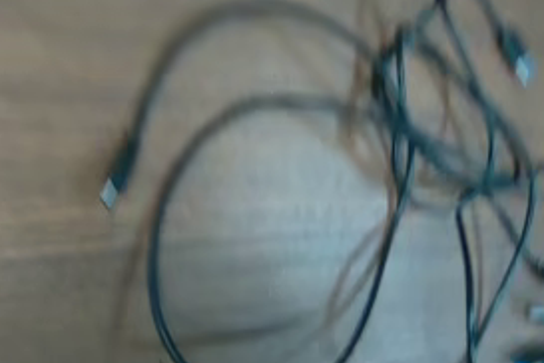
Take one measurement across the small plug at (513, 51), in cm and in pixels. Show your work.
Actual size ≈ 3.9 cm
Endpoints: (501, 26), (528, 80)
Size in the image = √((528 - 501)² + (80 - 26)²) = 60 px
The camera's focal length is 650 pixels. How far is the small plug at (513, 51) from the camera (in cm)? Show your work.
Distance from the camera = focal length × actual size / size in the image = 650 × 3.9 / 60 = 42.2 cm
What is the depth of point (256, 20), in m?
0.28
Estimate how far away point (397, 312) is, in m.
0.32
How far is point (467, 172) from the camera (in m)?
0.36
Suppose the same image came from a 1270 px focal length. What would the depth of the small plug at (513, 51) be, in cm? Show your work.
Distance from the camera = focal length × actual size / size in the image = 1270 × 3.9 / 60 = 82.5 cm
